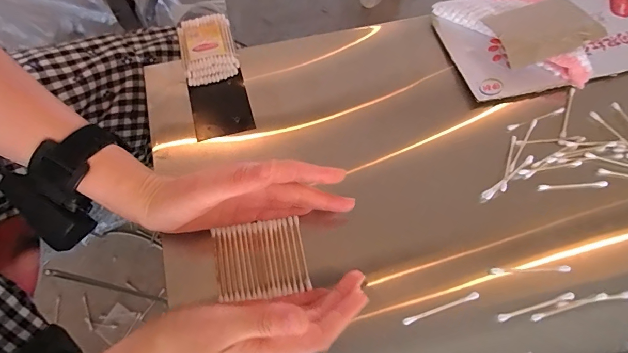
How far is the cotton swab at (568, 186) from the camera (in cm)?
36.1
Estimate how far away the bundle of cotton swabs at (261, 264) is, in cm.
31.6
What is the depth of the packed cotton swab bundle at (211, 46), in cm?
40.6
